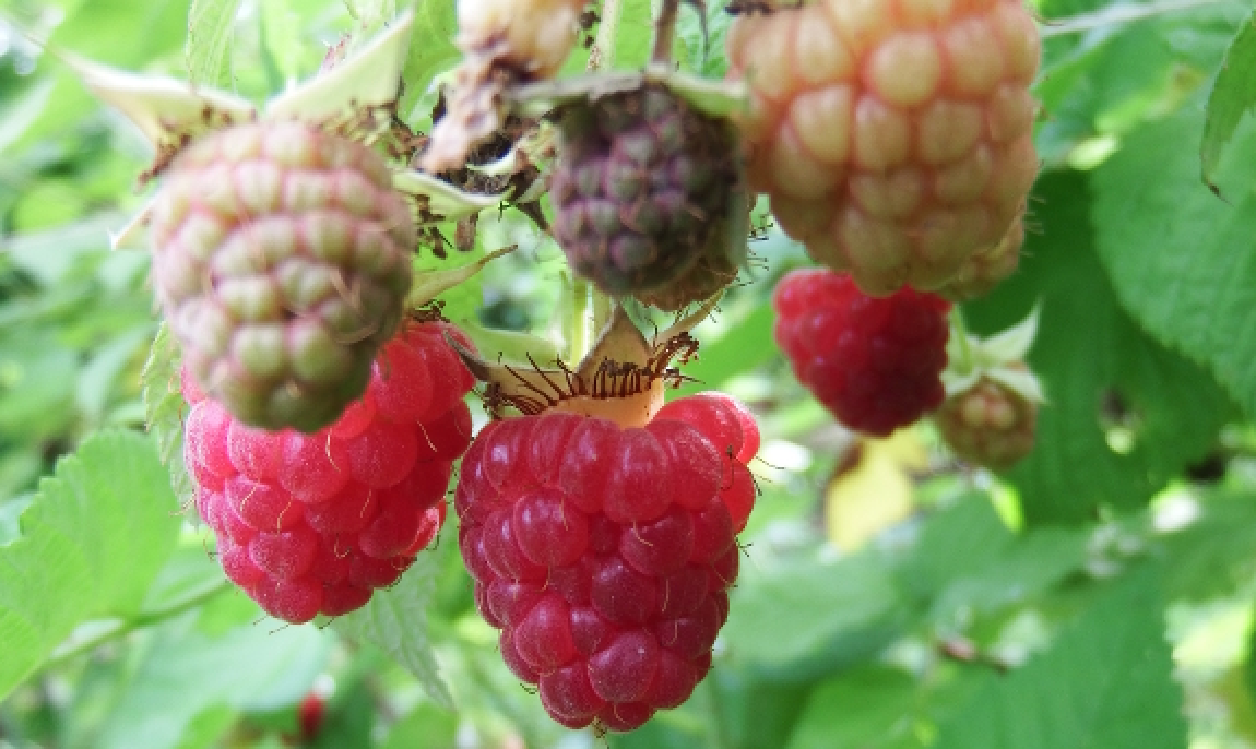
I'd like to know the distance between the ripe red raspberry at column 608, row 549 and the unripe green raspberry at column 280, row 269. (in cm) Round it. Leave out the unit. 3
Can I get the width of the ripe red raspberry at column 608, row 549? (in cm) Round it. Leave out the unit. 2
Let me know the depth of the unripe green raspberry at column 280, row 269. (in cm) Round it. Leave out the unit. 9
